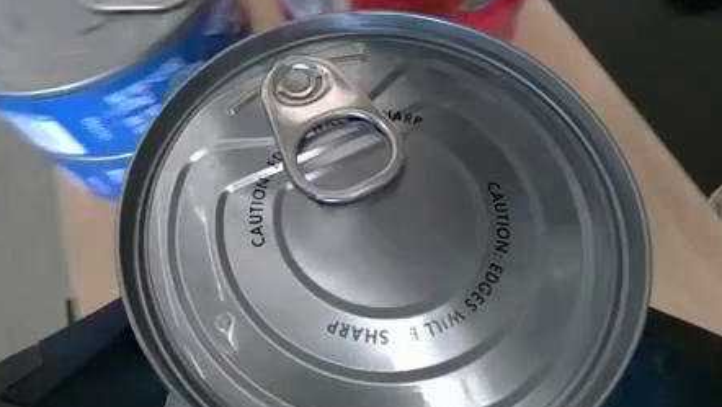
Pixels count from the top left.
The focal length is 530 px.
Could you estimate how far the silver-lidded tin at (384,237) is from the camera? If something is missing from the image, reply 'NOT_FOUND'. ~8.0 cm
Estimate depth: the point at (165,303). ~7.7 cm
What distance separates the point at (376,205) from the camera? ~8.1 cm
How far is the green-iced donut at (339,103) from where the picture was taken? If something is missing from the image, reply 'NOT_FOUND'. NOT_FOUND
